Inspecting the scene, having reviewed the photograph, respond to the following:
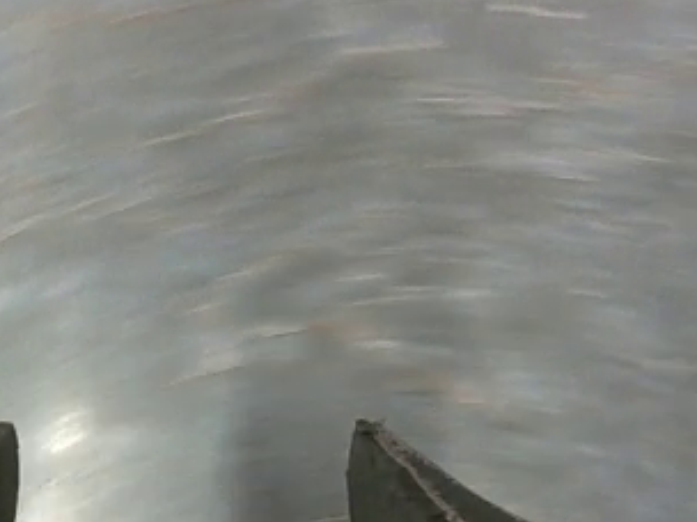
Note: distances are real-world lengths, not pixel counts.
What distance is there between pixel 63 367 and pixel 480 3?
0.463 ft

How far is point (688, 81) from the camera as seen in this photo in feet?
0.776

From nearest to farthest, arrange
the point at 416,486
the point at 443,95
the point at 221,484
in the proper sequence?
1. the point at 416,486
2. the point at 221,484
3. the point at 443,95

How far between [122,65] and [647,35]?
13.2cm

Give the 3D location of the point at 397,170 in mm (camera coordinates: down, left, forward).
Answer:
(-22, -11, 232)

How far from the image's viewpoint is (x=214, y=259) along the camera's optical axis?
0.228m

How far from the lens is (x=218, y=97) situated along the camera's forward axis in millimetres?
237

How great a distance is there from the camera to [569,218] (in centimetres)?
22.9

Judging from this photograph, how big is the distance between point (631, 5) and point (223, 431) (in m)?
0.146

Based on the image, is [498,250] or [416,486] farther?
[498,250]

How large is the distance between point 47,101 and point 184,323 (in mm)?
72

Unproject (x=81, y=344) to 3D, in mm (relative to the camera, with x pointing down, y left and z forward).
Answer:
(21, 69, 223)

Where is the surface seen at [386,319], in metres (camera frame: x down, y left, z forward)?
(0.015, -0.009, 0.225)

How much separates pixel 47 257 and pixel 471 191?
10.9 cm

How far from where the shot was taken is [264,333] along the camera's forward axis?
0.224m

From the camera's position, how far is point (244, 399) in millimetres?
220

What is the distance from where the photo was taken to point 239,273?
22.7 cm

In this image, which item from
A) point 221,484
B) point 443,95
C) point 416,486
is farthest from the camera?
point 443,95

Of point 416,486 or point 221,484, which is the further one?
point 221,484

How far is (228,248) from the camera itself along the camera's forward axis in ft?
0.749

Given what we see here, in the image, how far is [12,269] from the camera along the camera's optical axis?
22.7cm

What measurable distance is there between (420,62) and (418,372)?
0.258ft
